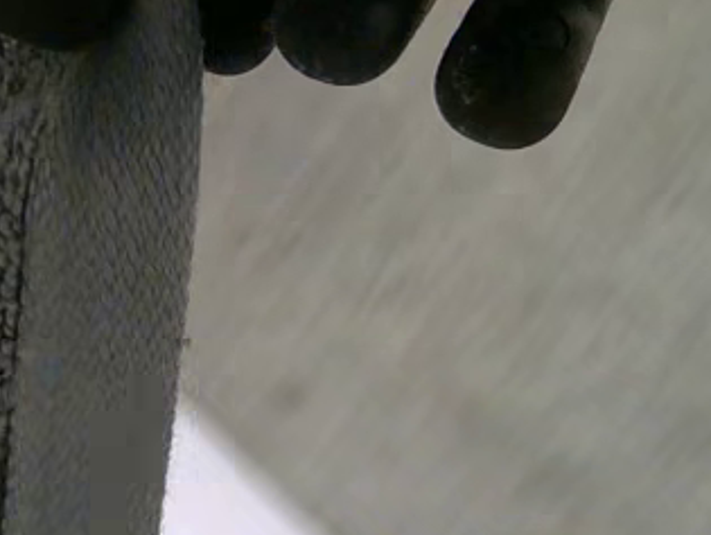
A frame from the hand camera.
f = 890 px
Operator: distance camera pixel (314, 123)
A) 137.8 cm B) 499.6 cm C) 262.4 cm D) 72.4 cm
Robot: D)
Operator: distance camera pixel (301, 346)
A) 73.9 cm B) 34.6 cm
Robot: A)
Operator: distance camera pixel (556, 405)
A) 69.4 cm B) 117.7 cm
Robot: A)
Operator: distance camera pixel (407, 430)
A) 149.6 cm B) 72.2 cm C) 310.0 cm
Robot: B)
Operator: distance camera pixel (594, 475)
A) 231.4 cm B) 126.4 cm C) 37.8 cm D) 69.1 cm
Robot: D)
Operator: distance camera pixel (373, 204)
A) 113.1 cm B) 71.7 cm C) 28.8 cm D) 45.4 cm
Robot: B)
